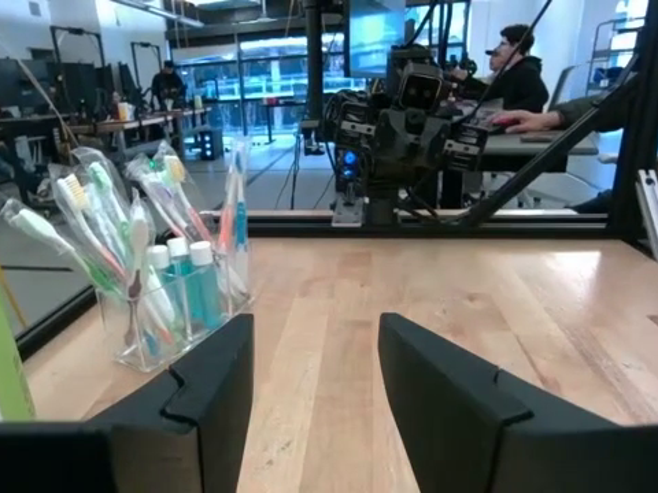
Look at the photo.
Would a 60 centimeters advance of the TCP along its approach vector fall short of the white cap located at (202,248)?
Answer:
no
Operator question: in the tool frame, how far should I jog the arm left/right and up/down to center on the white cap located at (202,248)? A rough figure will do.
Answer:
left by 9 centimeters, down by 10 centimeters
